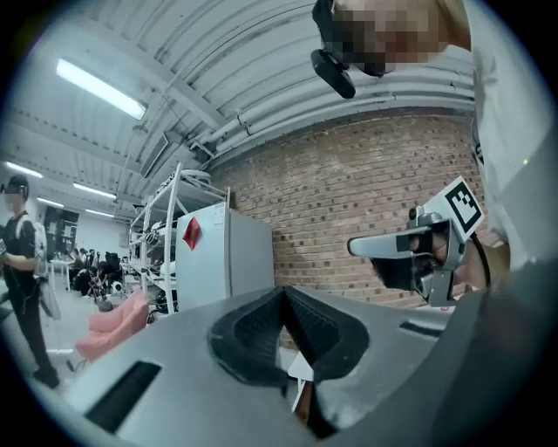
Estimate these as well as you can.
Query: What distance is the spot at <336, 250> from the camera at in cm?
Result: 94.0 centimetres
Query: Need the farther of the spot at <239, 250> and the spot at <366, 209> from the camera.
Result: The spot at <366, 209>
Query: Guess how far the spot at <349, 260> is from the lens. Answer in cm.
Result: 88.7 centimetres
